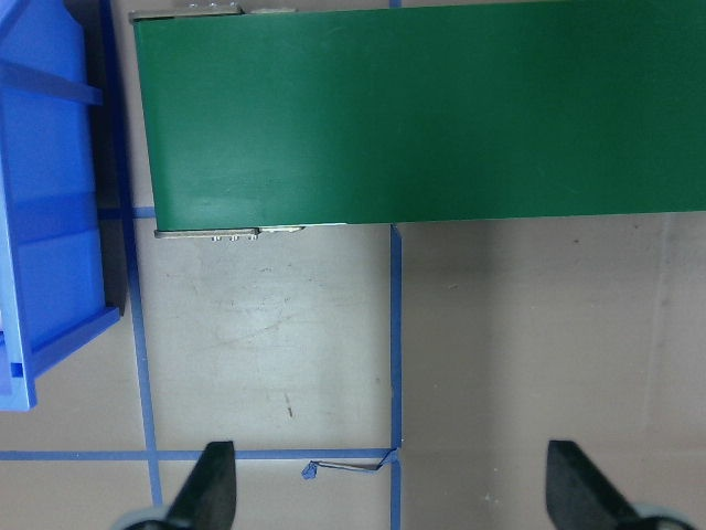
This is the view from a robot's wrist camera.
Between pixel <421, 55> and pixel <338, 288>, the lens is nearest to pixel <421, 55>.
The camera depth at pixel <299, 137> is 376 mm.
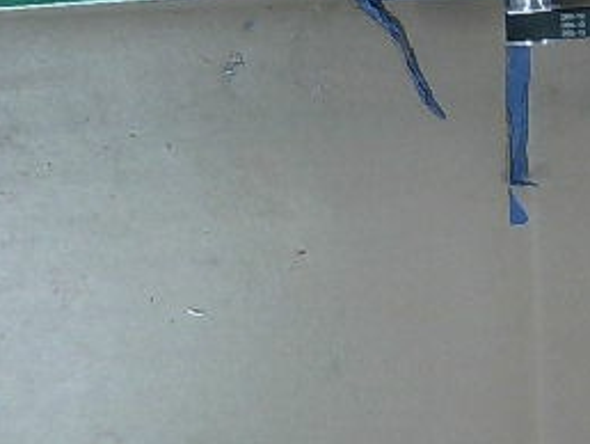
The camera depth at pixel <367, 60> is 435 mm.
